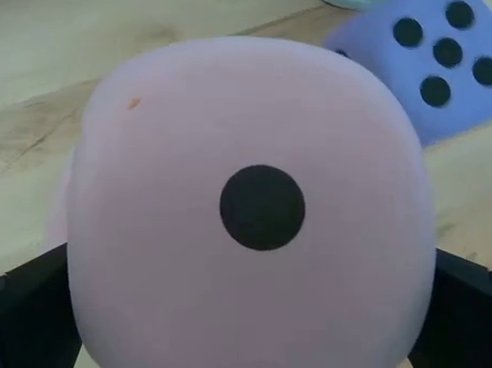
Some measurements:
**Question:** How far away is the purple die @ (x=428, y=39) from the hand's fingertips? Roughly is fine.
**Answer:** Close to 15 cm.

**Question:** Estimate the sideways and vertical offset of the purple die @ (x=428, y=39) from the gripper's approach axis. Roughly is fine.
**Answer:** It's 10 cm right and 6 cm up in the gripper's frame.

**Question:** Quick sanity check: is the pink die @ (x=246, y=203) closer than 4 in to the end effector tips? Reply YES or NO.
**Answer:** YES

